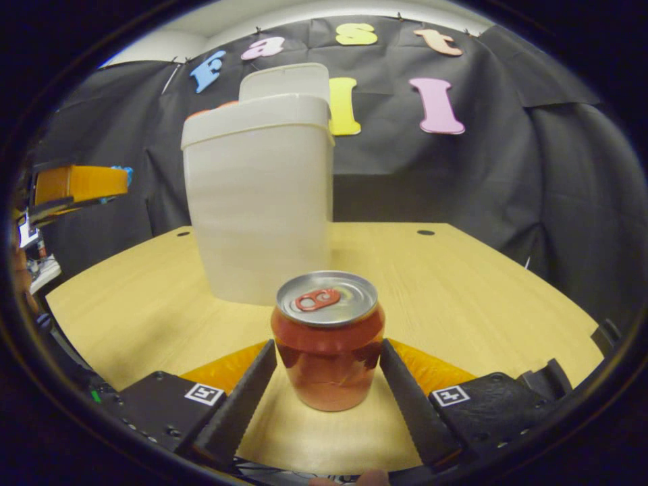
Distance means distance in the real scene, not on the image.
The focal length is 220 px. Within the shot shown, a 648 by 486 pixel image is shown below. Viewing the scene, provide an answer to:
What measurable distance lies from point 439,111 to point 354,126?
312 mm

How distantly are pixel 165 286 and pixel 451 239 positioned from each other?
0.69m

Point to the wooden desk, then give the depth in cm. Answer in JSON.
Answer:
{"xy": [471, 291], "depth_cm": 26.9}

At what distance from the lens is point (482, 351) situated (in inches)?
6.02

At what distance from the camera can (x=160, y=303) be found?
26.1cm

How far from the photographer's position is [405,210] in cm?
70.4

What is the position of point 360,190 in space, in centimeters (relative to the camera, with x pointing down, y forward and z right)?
(-20.3, 70.6, 12.2)

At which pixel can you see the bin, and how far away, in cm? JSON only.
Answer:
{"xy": [262, 196], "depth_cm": 22.8}

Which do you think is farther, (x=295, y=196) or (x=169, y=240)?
(x=169, y=240)

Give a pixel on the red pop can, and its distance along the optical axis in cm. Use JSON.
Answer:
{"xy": [327, 350], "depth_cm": 9.4}

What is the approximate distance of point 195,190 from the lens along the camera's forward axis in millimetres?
228

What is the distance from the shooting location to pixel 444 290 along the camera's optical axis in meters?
0.28

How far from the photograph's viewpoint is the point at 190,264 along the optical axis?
1.372ft

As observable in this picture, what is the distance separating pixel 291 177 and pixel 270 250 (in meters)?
0.10

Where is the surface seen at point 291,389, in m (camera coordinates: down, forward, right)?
(0.146, 0.147, -0.031)

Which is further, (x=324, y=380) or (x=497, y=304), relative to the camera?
(x=497, y=304)

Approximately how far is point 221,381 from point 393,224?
0.71 meters

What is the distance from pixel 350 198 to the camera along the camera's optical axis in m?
0.72

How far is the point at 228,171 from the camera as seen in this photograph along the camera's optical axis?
8.53 inches

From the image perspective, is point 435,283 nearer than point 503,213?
Yes
